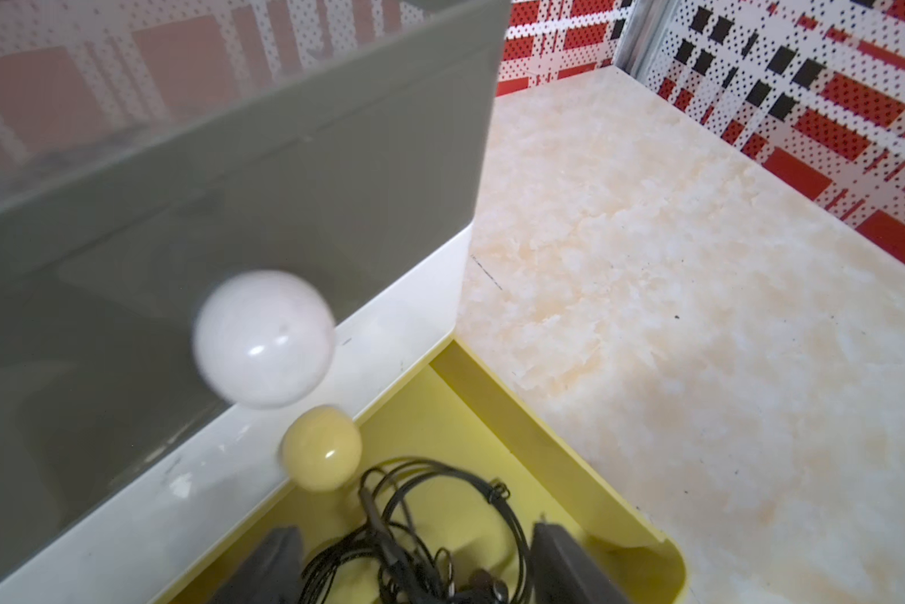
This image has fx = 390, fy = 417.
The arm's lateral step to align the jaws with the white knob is 29 millimeters to the left.
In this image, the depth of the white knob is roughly 75 millimeters.
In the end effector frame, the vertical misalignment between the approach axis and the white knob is 54 millimeters up.
